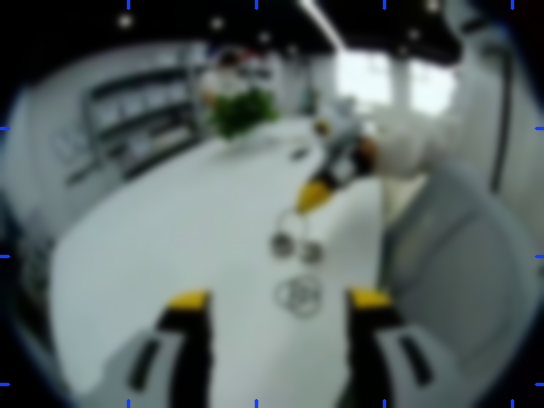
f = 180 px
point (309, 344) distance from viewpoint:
0.17 meters
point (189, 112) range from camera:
2.48 meters
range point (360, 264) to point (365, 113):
3.39 meters
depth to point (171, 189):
0.60 meters
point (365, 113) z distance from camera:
2.68 meters
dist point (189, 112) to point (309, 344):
3.27 meters
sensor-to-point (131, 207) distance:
0.53 meters
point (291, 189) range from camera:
0.49 meters
